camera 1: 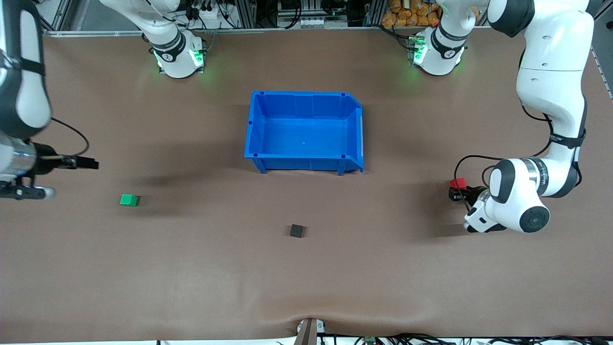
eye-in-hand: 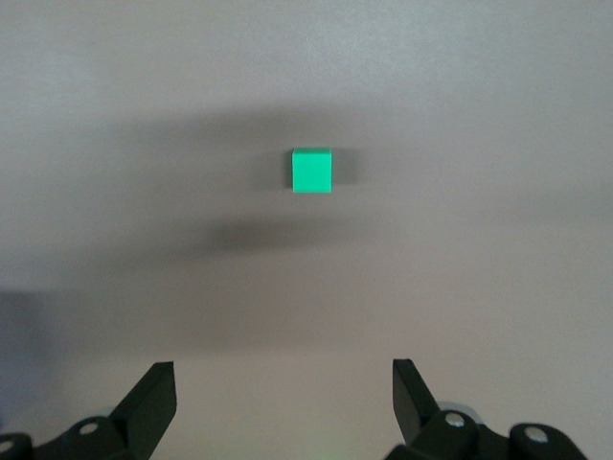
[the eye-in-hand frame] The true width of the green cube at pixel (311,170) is 3.7 cm.
